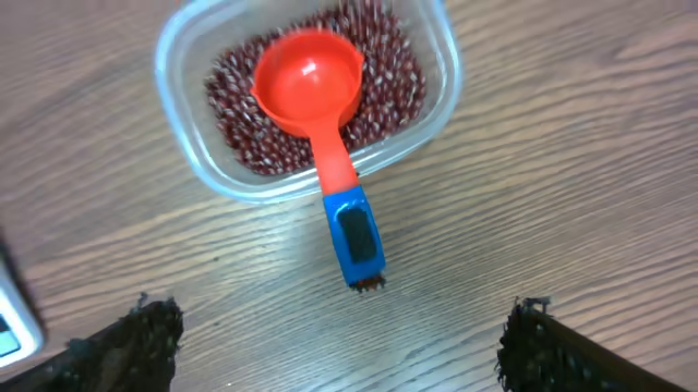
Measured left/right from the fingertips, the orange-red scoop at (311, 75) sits 2.3 centimeters left.
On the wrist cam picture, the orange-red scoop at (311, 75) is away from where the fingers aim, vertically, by 4.6 centimeters up.
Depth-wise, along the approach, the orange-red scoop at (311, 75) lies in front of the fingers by 16.6 centimeters.
